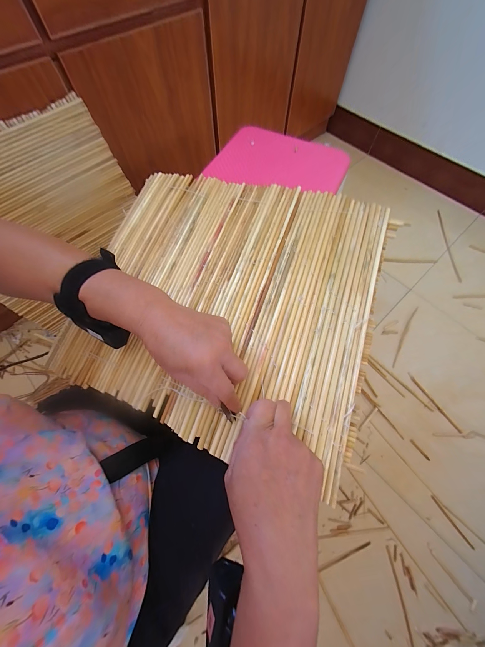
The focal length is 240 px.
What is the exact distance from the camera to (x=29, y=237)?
0.795ft

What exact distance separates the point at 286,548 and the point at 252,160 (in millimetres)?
622

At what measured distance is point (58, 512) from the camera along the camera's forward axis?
0.717 feet

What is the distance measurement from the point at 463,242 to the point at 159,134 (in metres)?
1.201

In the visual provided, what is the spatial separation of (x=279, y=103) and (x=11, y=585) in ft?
4.435

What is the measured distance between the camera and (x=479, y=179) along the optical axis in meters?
0.990

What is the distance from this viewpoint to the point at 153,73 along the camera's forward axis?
0.564m

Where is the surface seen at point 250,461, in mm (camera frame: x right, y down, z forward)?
(7, 112, 192)

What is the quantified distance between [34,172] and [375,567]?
3.869 ft

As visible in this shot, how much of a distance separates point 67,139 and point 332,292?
2.126 ft

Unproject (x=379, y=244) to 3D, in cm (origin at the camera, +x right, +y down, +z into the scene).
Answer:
(19.8, -11.3, 34.2)

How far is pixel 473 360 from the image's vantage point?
772 mm

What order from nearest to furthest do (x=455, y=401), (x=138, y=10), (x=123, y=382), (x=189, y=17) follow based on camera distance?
(x=123, y=382) → (x=138, y=10) → (x=189, y=17) → (x=455, y=401)

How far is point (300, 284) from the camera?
1.074 ft

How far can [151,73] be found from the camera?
1.837 feet

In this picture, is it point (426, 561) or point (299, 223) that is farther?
point (426, 561)

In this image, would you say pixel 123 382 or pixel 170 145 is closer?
pixel 123 382

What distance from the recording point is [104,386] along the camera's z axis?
1.037 feet

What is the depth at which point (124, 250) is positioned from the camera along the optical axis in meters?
0.398

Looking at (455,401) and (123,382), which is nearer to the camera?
(123,382)

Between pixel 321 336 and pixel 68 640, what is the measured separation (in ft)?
1.060

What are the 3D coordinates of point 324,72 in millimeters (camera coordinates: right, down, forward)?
(345, -1059, 1001)

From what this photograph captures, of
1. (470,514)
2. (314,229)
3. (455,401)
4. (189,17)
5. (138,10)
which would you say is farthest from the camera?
(455,401)
